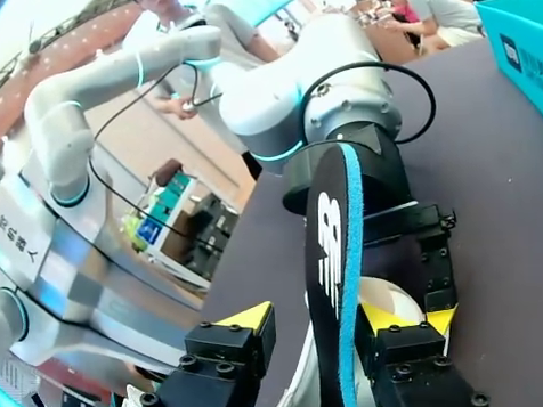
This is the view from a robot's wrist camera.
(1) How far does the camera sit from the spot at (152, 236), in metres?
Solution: Approximately 1.661m.
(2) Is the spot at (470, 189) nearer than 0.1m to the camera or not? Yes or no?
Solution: No.
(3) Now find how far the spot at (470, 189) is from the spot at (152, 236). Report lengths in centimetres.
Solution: Approximately 186.9cm.
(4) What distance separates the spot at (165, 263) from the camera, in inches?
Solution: Approximately 66.2in.
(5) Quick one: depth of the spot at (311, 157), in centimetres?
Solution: Approximately 14.3cm.
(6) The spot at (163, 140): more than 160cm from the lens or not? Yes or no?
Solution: Yes.
